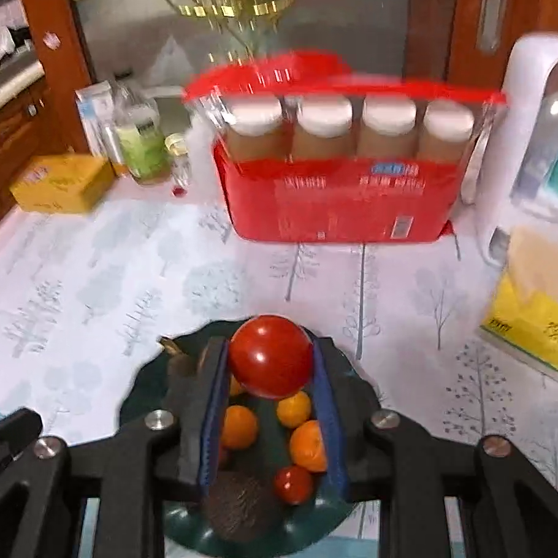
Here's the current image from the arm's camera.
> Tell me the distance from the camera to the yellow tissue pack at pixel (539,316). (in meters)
about 0.313 meters
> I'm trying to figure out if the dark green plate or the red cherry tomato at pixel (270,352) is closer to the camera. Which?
the red cherry tomato
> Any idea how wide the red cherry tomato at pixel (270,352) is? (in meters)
about 0.026 meters
